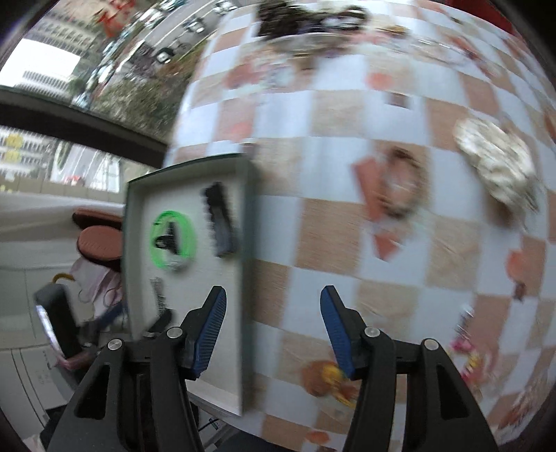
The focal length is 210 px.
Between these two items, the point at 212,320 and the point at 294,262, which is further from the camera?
the point at 294,262

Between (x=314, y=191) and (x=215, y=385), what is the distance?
275 mm

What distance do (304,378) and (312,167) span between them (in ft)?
0.723

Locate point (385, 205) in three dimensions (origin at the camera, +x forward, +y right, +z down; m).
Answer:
(0.172, 0.101, -0.029)

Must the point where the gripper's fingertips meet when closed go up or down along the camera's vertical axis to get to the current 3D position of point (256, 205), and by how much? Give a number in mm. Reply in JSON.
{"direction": "up", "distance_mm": 69}

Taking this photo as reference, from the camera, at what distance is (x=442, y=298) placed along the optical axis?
0.477 feet

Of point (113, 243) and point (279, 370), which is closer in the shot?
point (279, 370)

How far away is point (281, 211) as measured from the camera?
0.691 ft

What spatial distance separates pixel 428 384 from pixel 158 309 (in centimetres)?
32.6

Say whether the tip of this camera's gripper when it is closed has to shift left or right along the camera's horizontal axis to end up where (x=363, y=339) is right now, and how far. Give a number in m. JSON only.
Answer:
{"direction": "right", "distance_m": 0.034}

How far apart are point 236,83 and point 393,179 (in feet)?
0.785

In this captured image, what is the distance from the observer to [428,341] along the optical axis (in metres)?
0.062

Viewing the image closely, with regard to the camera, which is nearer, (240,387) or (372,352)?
(372,352)

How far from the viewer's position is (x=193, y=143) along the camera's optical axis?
26.0 centimetres

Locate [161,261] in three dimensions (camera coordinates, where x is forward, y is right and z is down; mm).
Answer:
(259, -149, 32)

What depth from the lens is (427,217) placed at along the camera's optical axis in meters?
0.155

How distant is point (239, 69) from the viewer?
240mm

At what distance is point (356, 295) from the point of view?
179mm

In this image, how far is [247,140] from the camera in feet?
0.749

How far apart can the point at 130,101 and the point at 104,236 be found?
4187 mm

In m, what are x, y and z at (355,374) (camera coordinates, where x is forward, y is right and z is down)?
(0.062, 0.030, 0.050)

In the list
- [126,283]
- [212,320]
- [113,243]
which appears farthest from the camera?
[113,243]

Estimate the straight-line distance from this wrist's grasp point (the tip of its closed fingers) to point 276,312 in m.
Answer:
0.088

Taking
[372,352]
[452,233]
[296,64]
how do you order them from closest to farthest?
[372,352] → [452,233] → [296,64]

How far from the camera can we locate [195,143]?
10.18 inches

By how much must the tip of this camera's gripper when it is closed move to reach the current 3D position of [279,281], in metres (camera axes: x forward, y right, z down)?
(0.079, 0.006, 0.006)

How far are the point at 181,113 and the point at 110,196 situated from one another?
9.863ft
